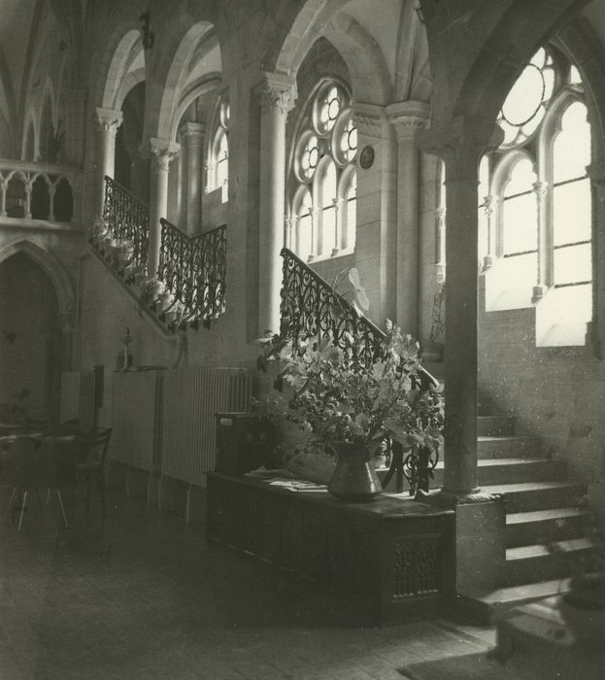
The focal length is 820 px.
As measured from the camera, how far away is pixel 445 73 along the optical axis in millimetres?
5285

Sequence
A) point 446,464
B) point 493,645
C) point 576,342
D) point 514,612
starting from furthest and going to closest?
point 576,342 > point 446,464 > point 493,645 > point 514,612

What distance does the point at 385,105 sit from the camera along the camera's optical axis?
31.2 ft

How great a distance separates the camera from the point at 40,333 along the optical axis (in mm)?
15000

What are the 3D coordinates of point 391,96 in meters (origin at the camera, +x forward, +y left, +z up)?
(9.51, -1.04, 2.82)

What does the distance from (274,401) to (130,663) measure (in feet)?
7.28

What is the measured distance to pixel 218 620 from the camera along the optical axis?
4.78 meters

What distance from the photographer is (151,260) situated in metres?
10.2

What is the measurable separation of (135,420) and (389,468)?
180 inches

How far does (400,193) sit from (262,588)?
5.42m

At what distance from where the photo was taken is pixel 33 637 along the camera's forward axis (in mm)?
4406

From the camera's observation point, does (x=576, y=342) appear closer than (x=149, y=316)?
Yes

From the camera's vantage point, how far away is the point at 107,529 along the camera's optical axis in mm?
7418

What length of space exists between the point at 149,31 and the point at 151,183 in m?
1.98

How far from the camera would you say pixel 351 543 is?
16.6 feet

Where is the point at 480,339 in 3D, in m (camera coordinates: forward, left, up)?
(8.09, -1.75, 0.00)

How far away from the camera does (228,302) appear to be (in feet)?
26.7

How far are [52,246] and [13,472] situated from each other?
20.7ft

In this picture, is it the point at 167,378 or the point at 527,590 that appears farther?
the point at 167,378

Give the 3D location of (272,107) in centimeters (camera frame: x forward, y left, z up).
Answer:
(765, 28, 217)

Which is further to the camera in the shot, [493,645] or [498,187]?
[498,187]

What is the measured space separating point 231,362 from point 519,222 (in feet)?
10.5

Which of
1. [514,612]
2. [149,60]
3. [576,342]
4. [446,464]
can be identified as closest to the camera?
[514,612]
